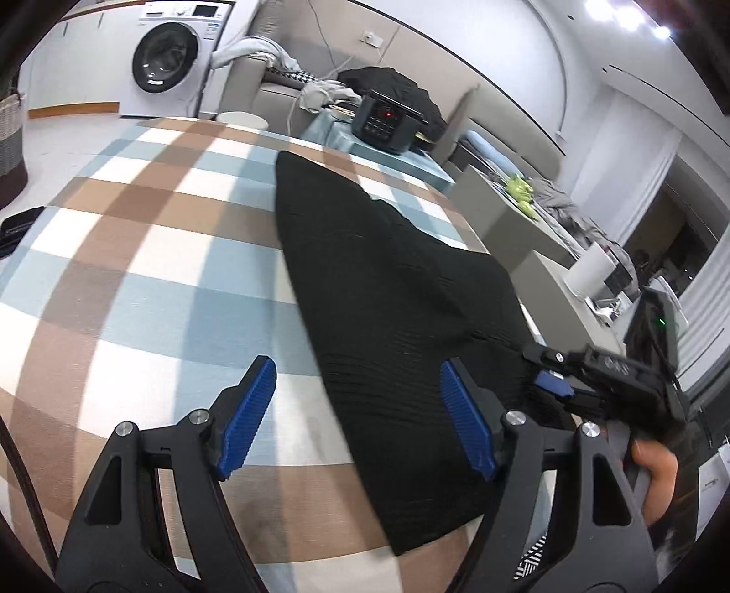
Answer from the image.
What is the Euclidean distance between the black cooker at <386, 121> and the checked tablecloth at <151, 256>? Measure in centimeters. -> 108.5
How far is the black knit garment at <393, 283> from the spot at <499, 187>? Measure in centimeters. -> 102.4
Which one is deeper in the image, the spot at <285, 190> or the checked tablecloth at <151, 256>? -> spot at <285, 190>
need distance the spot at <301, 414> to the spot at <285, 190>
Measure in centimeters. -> 24.5
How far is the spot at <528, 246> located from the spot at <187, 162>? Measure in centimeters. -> 109.2
